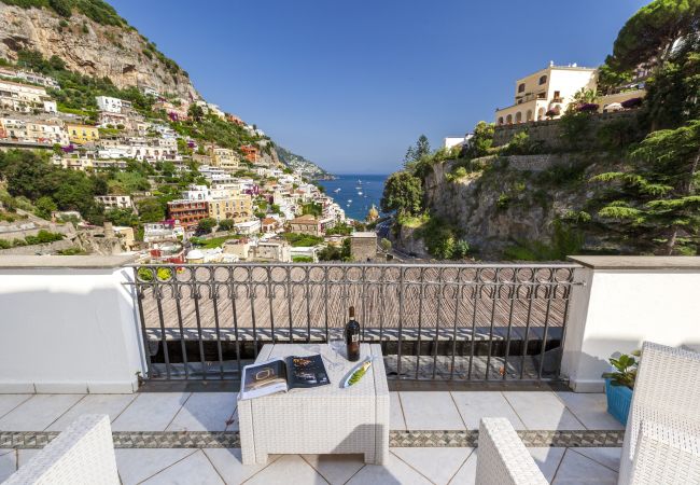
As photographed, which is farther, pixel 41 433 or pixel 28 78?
pixel 28 78

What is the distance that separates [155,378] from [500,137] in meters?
28.4

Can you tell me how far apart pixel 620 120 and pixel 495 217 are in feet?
28.7

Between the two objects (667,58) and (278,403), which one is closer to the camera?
(278,403)

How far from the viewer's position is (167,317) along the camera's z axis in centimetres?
371

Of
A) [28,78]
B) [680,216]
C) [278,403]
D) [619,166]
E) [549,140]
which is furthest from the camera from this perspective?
[28,78]

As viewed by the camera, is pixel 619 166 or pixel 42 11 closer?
pixel 619 166

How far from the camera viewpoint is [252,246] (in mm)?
39906

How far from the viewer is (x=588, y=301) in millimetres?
2502

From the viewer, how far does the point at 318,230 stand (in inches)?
2281

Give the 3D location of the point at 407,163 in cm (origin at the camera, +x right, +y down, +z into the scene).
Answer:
(906, -1244, 4722)

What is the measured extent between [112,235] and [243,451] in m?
48.8

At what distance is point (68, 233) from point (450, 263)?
45.9 metres

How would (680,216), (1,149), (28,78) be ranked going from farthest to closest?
(28,78) → (1,149) → (680,216)

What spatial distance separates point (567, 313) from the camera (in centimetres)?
272

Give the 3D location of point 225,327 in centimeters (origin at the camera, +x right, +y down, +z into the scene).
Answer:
(-147, 100, 355)

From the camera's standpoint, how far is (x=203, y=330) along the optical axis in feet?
11.3

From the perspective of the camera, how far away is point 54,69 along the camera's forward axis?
63094 millimetres

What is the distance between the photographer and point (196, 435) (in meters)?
2.23

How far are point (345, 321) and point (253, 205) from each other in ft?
222

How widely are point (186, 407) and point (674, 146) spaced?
1110 centimetres

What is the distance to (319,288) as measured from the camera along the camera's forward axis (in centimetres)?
475

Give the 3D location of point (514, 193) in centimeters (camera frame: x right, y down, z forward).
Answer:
(1169, -349, 2139)
